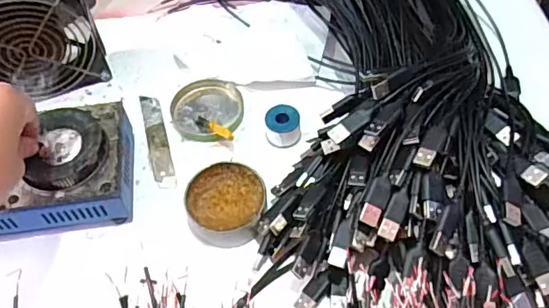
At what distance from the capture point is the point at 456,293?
349 millimetres

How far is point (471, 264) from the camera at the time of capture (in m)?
0.356

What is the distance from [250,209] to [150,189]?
0.317ft

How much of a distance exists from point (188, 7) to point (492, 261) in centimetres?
39.2

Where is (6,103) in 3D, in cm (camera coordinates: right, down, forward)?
(-16.2, -3.1, 32.9)

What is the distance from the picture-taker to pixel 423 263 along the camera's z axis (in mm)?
353

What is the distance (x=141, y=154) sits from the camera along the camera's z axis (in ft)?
1.578

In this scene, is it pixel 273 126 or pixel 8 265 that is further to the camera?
pixel 273 126

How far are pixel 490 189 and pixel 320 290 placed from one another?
13.8 cm

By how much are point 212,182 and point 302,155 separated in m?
0.080

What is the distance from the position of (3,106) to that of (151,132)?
0.569ft

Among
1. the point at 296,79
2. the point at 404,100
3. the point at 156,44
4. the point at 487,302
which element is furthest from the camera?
the point at 156,44

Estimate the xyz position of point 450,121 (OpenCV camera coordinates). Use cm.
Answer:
(12.3, -2.3, 37.9)

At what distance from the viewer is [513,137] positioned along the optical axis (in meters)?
0.395

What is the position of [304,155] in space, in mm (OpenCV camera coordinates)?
(26, 1, 460)

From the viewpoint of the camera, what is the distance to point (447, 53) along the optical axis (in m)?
0.439

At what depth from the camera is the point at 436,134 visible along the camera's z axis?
37.0 centimetres

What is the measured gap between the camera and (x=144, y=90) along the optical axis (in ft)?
1.713

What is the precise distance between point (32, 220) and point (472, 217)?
32.2 centimetres

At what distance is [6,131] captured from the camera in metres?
0.327

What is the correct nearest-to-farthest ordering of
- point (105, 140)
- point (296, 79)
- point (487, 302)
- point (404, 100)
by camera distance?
point (487, 302) → point (404, 100) → point (105, 140) → point (296, 79)

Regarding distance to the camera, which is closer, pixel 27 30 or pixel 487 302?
pixel 487 302

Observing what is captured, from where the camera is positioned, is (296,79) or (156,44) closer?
(296,79)
